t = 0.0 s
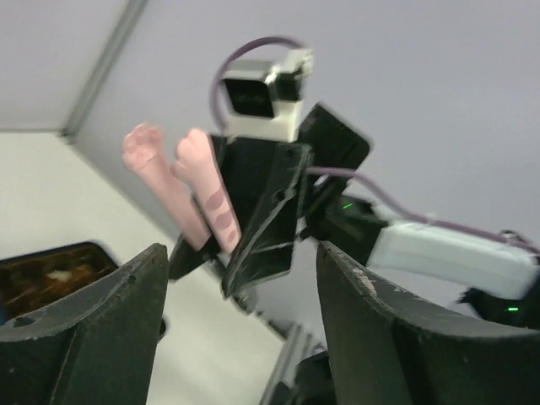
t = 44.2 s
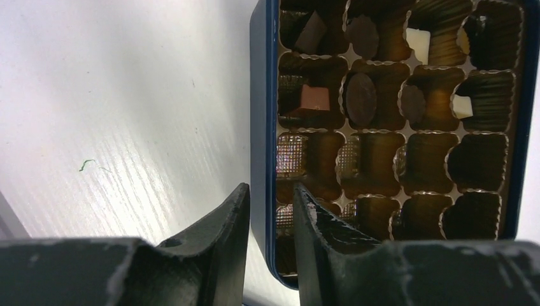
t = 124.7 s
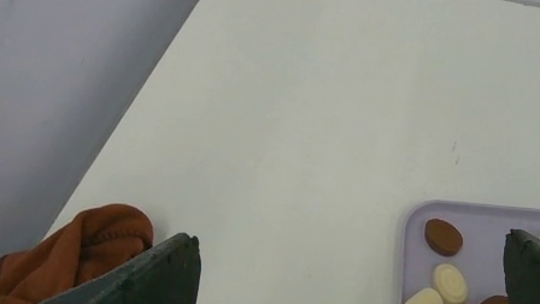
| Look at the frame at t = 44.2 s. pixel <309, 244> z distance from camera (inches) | 3.1 |
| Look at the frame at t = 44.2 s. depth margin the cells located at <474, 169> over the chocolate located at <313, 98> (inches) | 1.2 |
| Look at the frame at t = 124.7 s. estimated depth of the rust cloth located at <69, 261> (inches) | 15.4 |
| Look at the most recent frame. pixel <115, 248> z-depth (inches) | 16.2 |
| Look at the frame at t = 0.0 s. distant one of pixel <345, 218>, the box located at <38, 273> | box located at <38, 273> |
